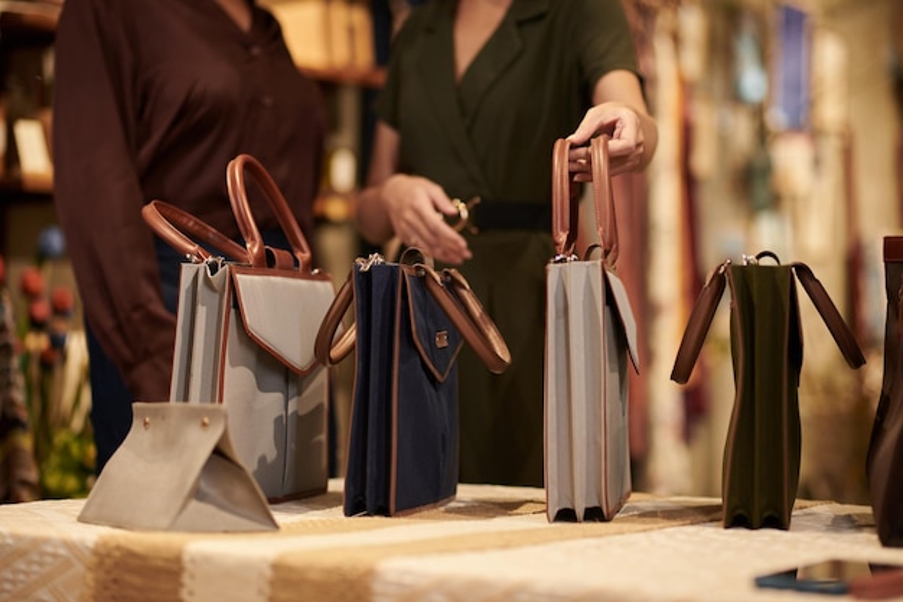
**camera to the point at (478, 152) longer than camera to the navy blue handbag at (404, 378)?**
Yes

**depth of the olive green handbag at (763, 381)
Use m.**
1.984 m

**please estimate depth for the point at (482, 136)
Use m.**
2.693 m

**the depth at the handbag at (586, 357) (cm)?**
202.8 cm

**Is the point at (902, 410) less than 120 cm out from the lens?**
No

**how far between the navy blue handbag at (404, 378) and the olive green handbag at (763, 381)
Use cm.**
38.9 cm

